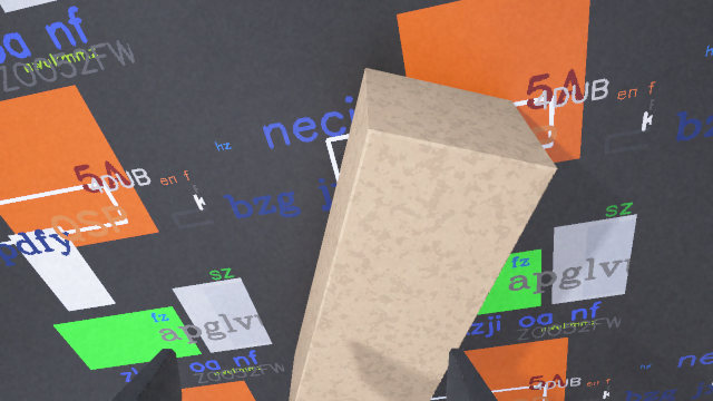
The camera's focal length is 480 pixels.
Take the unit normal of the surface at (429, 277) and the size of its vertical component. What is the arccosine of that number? 0°.
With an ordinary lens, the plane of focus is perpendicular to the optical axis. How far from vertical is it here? 55°.
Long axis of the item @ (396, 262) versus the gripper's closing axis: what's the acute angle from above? 77°.
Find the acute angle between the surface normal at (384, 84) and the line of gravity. 90°.
